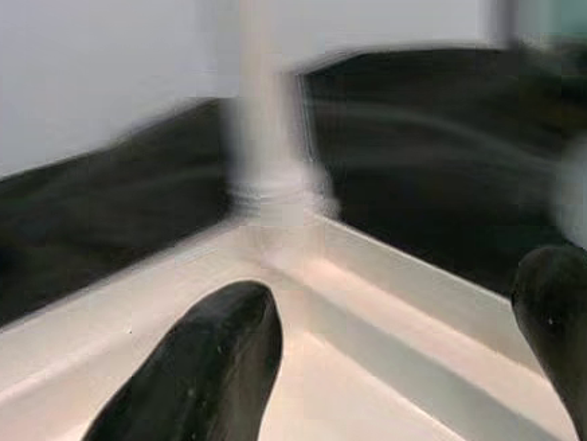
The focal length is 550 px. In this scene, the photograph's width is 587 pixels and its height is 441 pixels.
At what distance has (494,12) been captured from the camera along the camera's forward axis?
0.82m

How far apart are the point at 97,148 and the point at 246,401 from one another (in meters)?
0.52

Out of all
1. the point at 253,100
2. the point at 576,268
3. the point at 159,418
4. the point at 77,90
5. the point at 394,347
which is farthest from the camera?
the point at 77,90

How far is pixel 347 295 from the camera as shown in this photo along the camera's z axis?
0.28m

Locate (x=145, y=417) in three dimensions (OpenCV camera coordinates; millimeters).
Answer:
(-17, 23, 64)

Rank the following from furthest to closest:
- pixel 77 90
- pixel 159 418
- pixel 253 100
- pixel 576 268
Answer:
pixel 77 90, pixel 253 100, pixel 576 268, pixel 159 418

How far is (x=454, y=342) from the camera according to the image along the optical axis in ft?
0.80

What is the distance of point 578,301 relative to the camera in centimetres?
7.8

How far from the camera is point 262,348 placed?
92 mm

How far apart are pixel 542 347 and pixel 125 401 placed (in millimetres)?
67

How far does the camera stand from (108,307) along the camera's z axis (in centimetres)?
29.3

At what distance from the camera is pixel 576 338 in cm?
7.7

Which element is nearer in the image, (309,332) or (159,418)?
(159,418)

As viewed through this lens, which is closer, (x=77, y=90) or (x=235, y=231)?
(x=235, y=231)

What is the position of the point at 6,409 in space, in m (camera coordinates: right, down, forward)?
(-0.128, 0.085, 0.255)

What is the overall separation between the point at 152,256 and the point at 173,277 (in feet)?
0.10

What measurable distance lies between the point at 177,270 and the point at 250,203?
5.8 centimetres

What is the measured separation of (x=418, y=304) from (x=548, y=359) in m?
0.18

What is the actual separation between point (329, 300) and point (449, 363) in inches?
2.86

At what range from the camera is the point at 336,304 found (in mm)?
280

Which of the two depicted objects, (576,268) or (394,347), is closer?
(576,268)

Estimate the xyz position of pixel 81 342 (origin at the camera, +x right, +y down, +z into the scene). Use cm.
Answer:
(-10.5, 6.1, 28.1)

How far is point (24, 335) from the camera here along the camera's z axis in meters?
0.27
